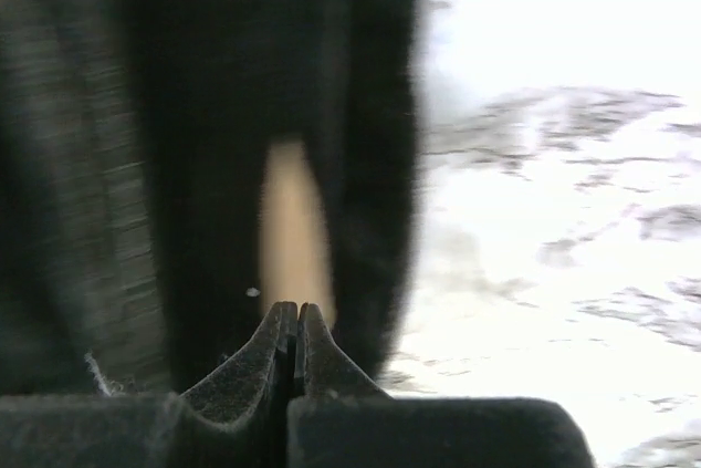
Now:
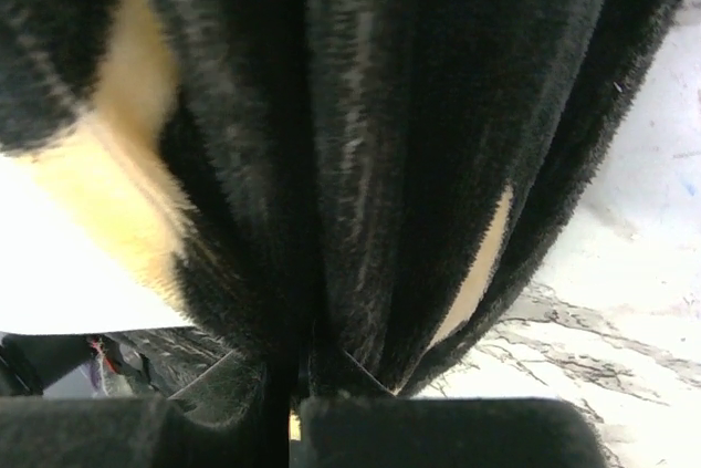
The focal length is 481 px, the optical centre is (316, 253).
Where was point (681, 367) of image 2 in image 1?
[436, 366]
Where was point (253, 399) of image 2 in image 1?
on the gripper
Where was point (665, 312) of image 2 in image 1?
[416, 331]
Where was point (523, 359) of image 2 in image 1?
hidden
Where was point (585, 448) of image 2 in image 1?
on the gripper
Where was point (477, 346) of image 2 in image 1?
hidden
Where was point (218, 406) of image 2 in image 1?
on the gripper
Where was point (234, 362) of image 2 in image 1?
on the gripper
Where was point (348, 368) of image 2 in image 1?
on the gripper
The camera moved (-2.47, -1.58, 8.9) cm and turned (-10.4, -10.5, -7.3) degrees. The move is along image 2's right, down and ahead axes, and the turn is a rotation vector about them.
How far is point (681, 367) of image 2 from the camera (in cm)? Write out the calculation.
Same point in image 1: (436, 366)
Lens distortion: small
With the camera's turn undone = (436, 366) rotated by (10.4, 10.5, 7.3) degrees = (519, 301)
Disparity in x = 519 - 681 = -162 px
Pixels from centre = 519 - 316 = 203 px
Depth = (focal length × move right - pixels from centre × move ahead) / disparity = (481 × (-2.47) - 203 × 8.9) / (-162) = (-1188.07 - 1806.7) / (-162) = -2994.77 / (-162) = 18.5 cm
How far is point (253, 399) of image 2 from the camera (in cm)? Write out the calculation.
Same point in image 1: it moves with the camera, so can't triangulate
Depth ≈ 7.7 cm
